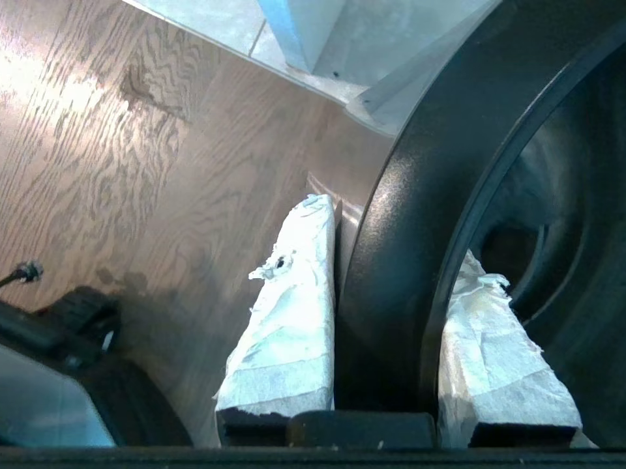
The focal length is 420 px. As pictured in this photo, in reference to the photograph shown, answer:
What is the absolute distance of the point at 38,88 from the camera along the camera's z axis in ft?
2.379

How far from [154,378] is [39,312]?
225mm

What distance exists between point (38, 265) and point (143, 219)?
165 millimetres

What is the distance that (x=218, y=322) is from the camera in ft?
2.373

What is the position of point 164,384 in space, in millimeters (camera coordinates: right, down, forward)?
(-257, 261, 742)

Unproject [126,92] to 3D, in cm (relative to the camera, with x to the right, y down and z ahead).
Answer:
(-30.8, -23.6, 71.3)

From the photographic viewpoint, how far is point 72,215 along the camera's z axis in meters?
0.735

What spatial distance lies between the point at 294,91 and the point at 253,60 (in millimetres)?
83

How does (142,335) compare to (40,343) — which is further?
(142,335)

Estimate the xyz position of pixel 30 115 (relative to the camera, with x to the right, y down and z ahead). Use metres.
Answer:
(-0.474, -0.200, 0.730)

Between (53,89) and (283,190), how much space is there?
0.420m

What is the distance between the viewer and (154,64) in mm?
706

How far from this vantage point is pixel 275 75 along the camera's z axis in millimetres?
690

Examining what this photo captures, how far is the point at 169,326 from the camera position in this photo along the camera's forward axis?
733 millimetres

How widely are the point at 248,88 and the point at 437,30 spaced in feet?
1.040

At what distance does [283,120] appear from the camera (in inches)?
27.28

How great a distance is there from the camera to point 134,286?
73.4 cm

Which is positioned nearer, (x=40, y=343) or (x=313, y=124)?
(x=40, y=343)

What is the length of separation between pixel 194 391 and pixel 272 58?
0.577m

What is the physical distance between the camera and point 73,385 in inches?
18.63
